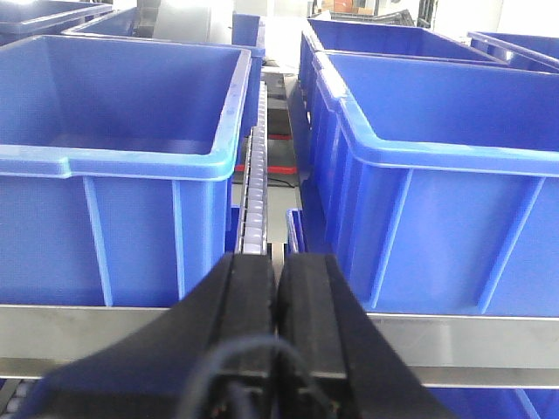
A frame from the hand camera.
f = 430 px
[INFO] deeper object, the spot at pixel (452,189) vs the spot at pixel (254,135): The spot at pixel (254,135)
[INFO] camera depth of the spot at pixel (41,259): 360 millimeters
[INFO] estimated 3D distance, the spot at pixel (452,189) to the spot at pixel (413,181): 35 millimeters
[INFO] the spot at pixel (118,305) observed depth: 385 millimeters
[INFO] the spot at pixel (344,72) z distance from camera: 645 millimeters
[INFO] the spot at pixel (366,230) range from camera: 360 millimeters
